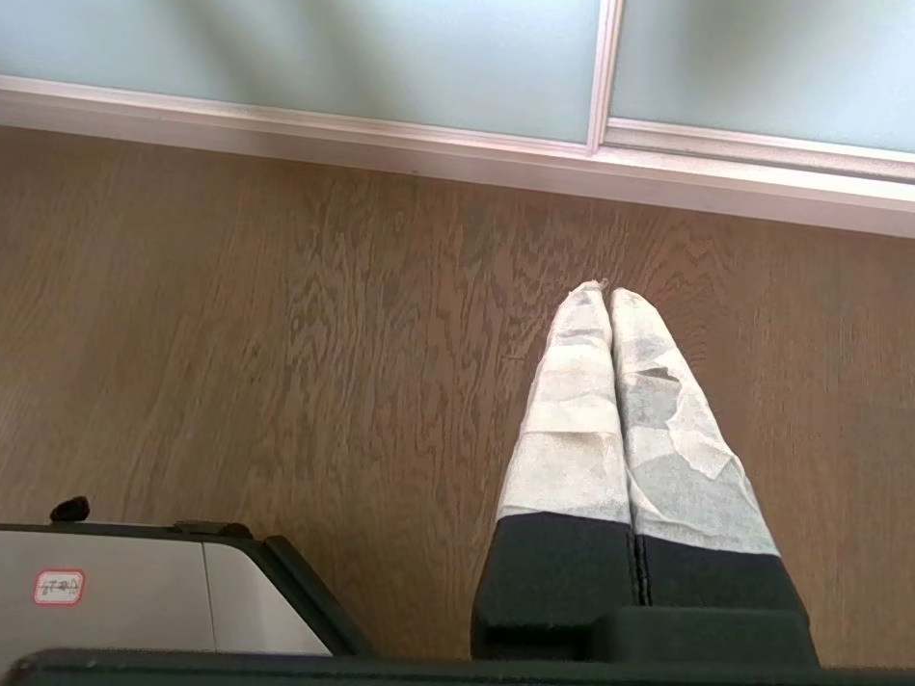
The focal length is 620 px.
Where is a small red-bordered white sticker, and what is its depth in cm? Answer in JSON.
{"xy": [58, 581], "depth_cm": 42.3}
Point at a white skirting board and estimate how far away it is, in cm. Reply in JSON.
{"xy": [701, 183], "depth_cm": 73.9}
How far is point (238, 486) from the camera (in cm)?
69.5
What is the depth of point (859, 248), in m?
0.773
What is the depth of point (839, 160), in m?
0.674
